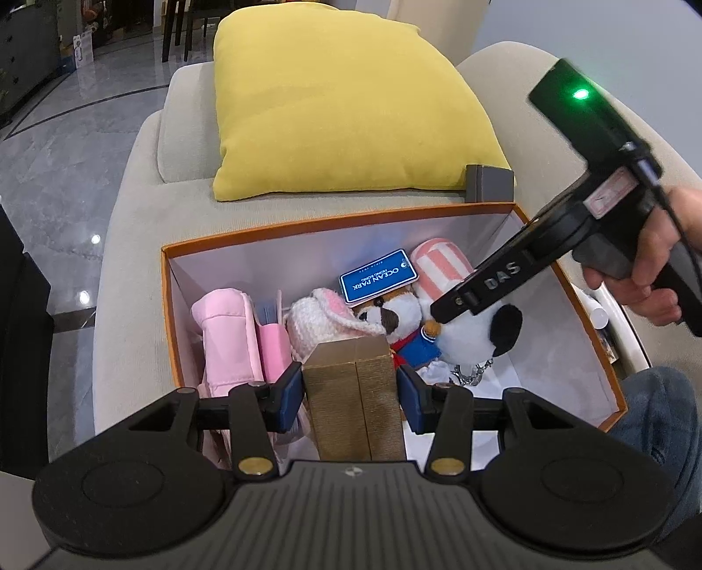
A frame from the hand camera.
- Which is the more distant of pixel column 130, row 68 and pixel column 190, row 165?
- pixel column 130, row 68
- What's the camera's distance to pixel column 109, row 404, in mm?
- 247 millimetres
- Which is further into the scene, pixel column 356, row 448 or pixel column 264, row 52?
- pixel column 264, row 52
- Is pixel column 368, row 72 at less than 700 millimetres from the camera?
- yes
- Does pixel column 595, row 450 fall at a range of less than 30 millimetres from the camera?
- no
